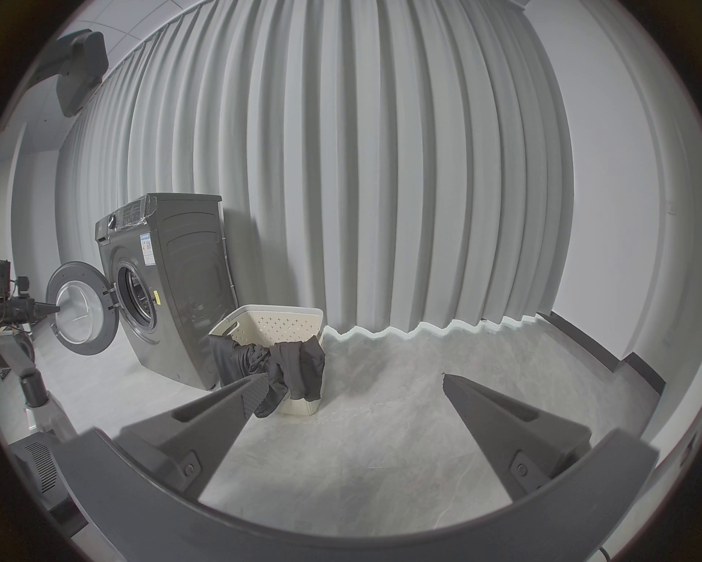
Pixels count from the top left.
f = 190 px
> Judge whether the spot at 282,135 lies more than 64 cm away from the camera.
Yes
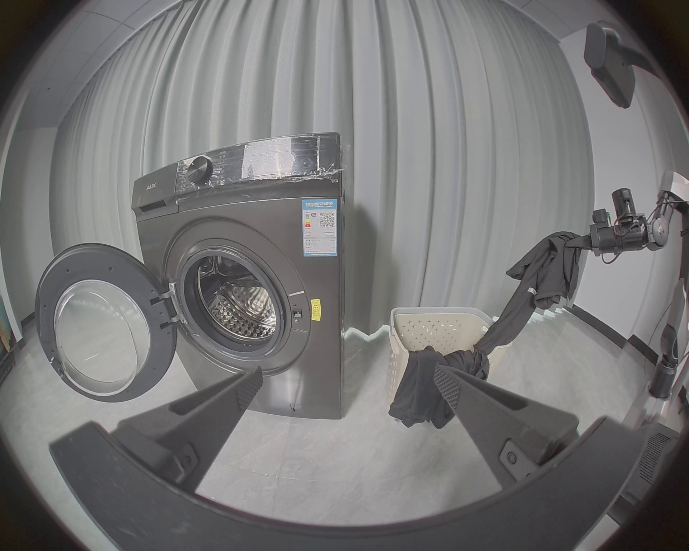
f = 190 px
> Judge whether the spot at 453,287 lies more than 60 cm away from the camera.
Yes
